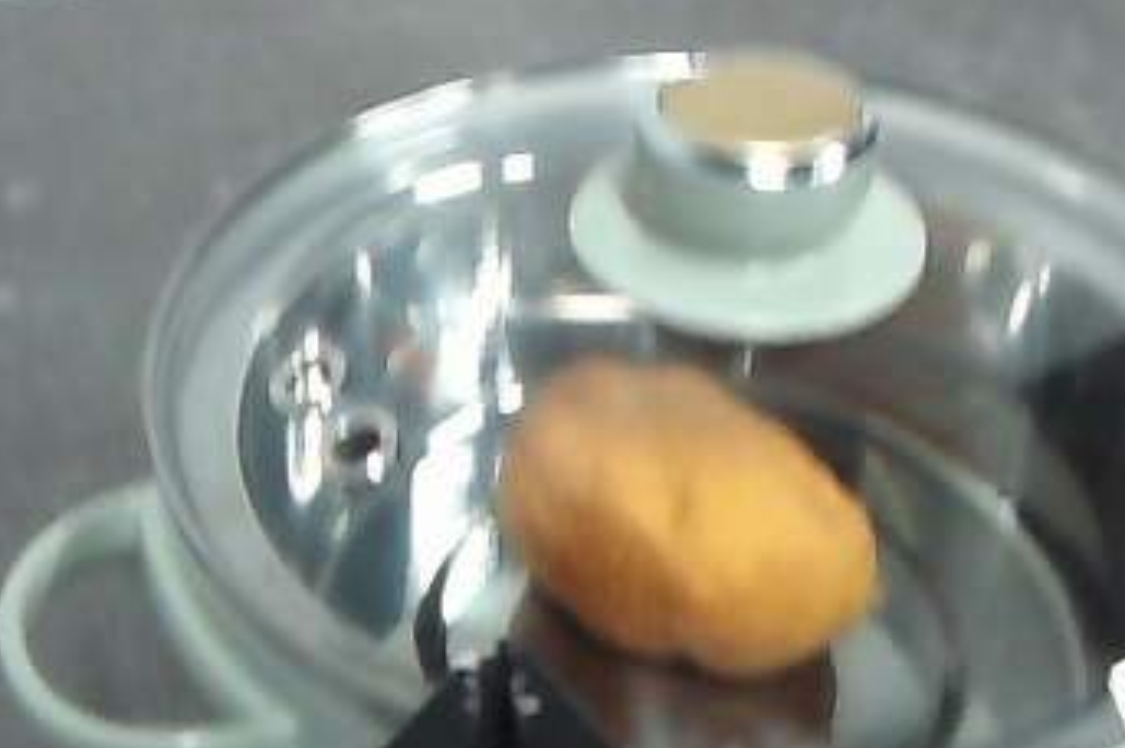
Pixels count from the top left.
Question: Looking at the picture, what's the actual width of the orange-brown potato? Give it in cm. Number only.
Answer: 8.9

